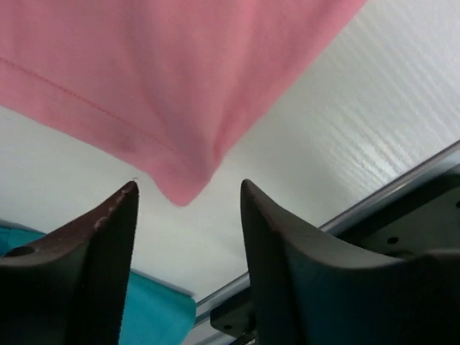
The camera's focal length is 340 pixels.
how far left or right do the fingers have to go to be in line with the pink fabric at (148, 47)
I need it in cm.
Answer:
left by 1.6 cm
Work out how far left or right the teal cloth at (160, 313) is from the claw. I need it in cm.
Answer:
left by 2.1 cm
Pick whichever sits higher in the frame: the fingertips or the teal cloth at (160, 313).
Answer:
the fingertips
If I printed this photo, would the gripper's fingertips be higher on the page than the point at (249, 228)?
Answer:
yes
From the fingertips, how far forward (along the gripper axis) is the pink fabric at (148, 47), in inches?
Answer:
about 1.7 in
